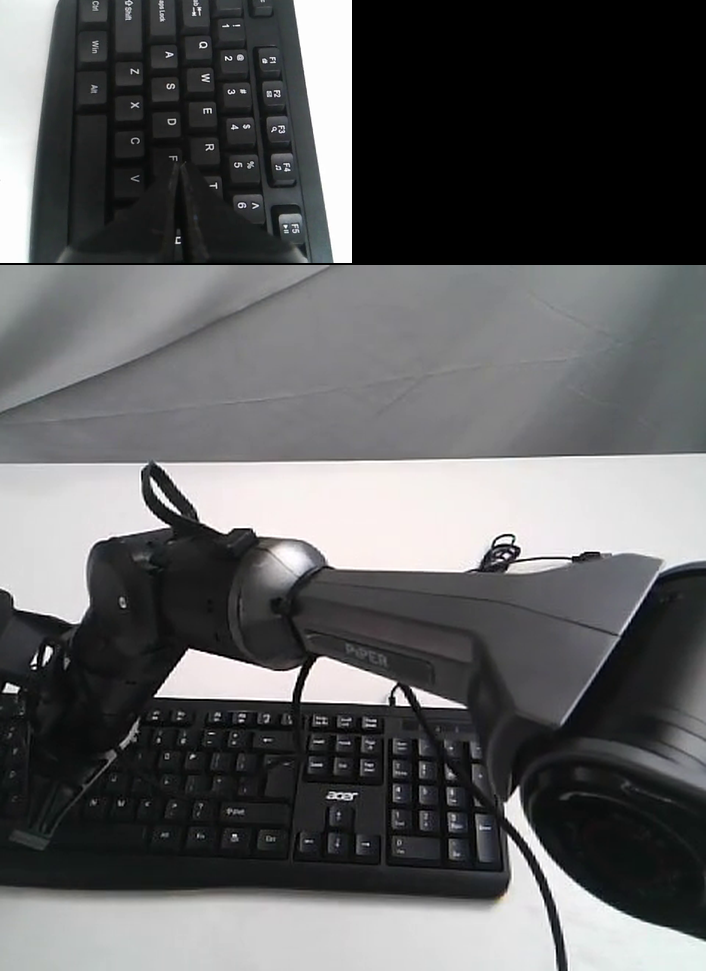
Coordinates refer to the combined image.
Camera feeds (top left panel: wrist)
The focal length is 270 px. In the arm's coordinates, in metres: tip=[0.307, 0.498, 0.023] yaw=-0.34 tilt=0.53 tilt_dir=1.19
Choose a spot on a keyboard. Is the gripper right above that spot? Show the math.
Keyboard: at (165, 88)
Where the gripper would land: (177, 193)
Error right in the picture ≈ -0.007 m
Error up in the picture ≈ 0.054 m
Picture right, in the arm's axes = (cos(yaw), sin(yaw)) = (cos(-0.34), sin(-0.34)) = (0.943, -0.333)
Picture up, in the arm's axes = (-sin(yaw), cos(yaw)) = (0.333, 0.943)
Move = error right * picture right + error up * picture up = -0.007 * (0.943, -0.333) + 0.054 * (0.333, 0.943) = (0.011, 0.053) m
Goal = tip + move = (0.307, 0.498) + (0.011, 0.053) = (0.318, 0.551) m
Distance to move = sqrt(0.011^2 + 0.053^2) = 0.054 m
Lined up (within 0.02 m)? 0.054 >= 0.02, so no
